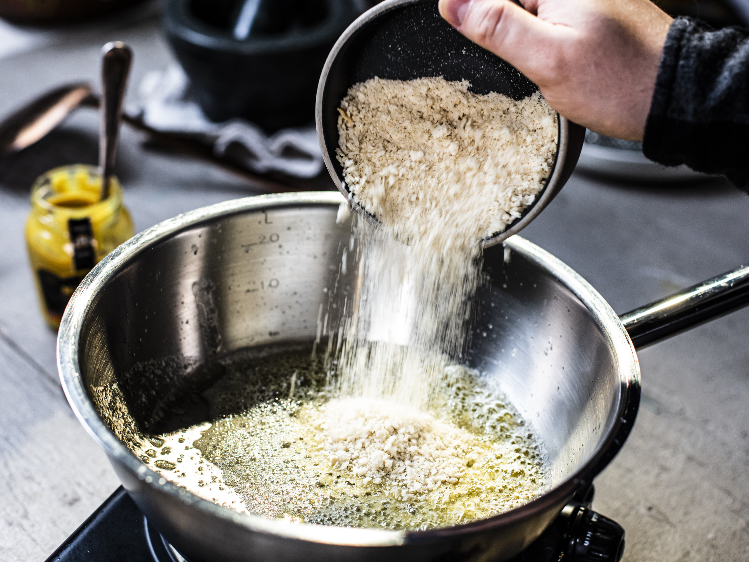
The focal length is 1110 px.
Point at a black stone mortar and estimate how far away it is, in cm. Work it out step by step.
Position in the image: (256, 59)
Edges: (166, 35), (327, 56)
Span in pixels = √((327 − 166)² + (56 − 35)²) = 162 px
Real span ≈ 12.0 cm
Depth = focal length × real span / span in pixels = 1110 × 12.0 / 162 = 82.2 cm
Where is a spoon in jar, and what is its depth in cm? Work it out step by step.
Position in the image: (111, 106)
Edges: (104, 199), (118, 41)
Span in pixels = √((118 − 104)² + (199 − 41)²) = 159 px
Real span ≈ 9.3 cm
Depth = focal length × real span / span in pixels = 1110 × 9.3 / 159 = 64.9 cm
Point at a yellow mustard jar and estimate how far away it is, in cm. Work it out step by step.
Position in the image: (71, 231)
Edges: (46, 323), (91, 166)
Span in pixels = √((91 − 46)² + (323 − 166)²) = 163 px
Real span ≈ 9.4 cm
Depth = focal length × real span / span in pixels = 1110 × 9.4 / 163 = 64.0 cm
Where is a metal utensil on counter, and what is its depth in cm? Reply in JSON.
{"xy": [83, 96], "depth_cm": 79.2}
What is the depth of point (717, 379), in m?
0.661
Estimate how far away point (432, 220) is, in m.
0.532
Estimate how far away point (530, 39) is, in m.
0.466
